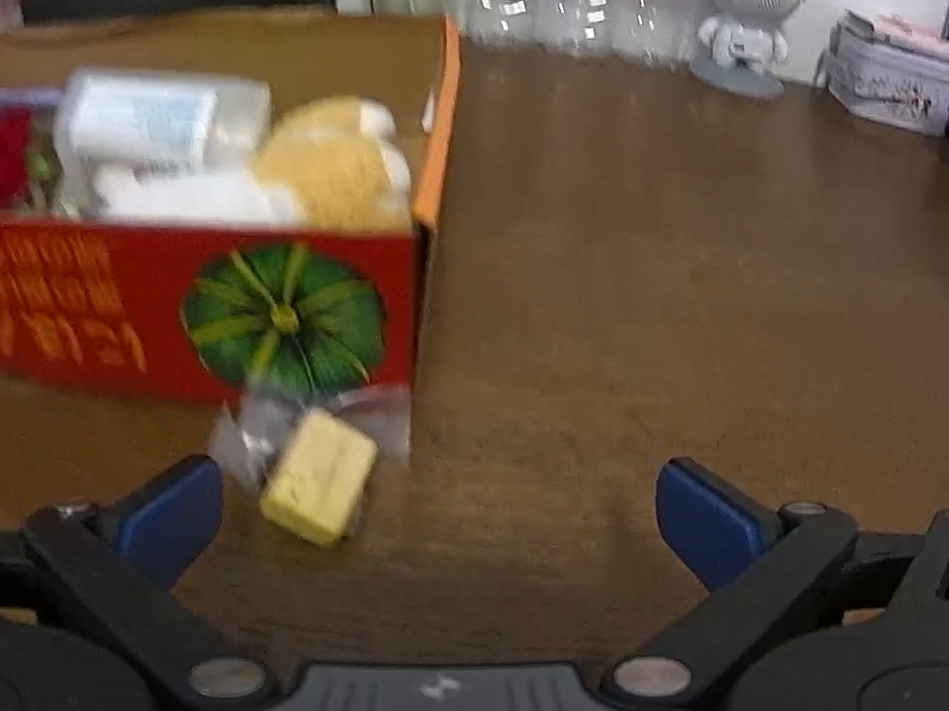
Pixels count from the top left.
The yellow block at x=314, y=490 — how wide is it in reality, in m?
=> Roughly 0.024 meters.
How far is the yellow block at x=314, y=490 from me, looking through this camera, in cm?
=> Roughly 18.4 centimeters.
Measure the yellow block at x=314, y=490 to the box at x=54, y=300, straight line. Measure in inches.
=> Roughly 3.9 inches.
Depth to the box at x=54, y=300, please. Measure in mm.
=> Roughly 199 millimeters.
